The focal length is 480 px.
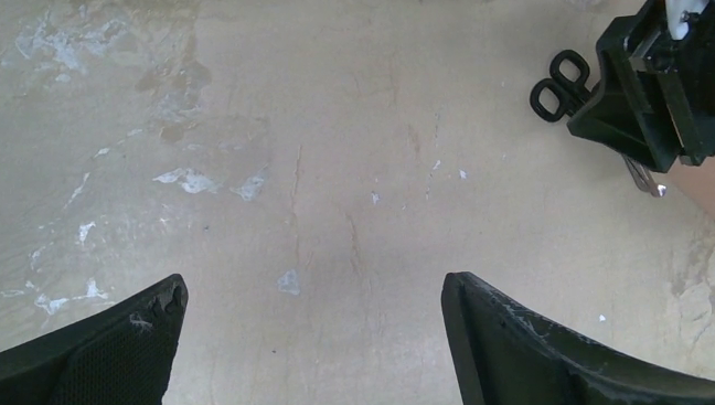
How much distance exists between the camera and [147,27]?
1.022 ft

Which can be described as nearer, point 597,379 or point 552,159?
point 597,379

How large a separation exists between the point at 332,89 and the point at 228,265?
143 millimetres

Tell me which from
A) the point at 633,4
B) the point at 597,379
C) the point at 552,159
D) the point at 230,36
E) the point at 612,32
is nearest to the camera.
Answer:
the point at 597,379

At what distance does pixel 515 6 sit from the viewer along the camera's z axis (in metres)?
0.382

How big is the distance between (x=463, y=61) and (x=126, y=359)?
12.96 inches

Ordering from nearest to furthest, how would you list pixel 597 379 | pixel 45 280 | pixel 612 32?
pixel 597 379
pixel 612 32
pixel 45 280

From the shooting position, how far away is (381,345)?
337mm

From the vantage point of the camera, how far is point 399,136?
35.1 centimetres

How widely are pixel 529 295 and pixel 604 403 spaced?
0.320m

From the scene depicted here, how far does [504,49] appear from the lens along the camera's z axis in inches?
14.84

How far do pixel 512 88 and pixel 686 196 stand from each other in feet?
0.613

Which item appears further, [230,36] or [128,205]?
[230,36]

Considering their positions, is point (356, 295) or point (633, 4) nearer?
point (356, 295)

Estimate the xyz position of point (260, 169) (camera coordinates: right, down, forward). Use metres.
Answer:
(-0.066, -0.023, 0.324)

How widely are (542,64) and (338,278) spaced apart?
238 millimetres

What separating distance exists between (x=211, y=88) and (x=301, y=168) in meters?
0.081

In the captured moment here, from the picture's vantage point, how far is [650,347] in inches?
15.47

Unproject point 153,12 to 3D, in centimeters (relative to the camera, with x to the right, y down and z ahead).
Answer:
(-13.7, -12.7, 31.3)

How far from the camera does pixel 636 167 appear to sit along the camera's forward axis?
40.0cm

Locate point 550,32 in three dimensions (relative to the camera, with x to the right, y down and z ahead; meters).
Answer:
(0.157, -0.139, 0.389)

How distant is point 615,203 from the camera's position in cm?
39.3

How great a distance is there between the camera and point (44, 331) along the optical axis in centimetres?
28.5
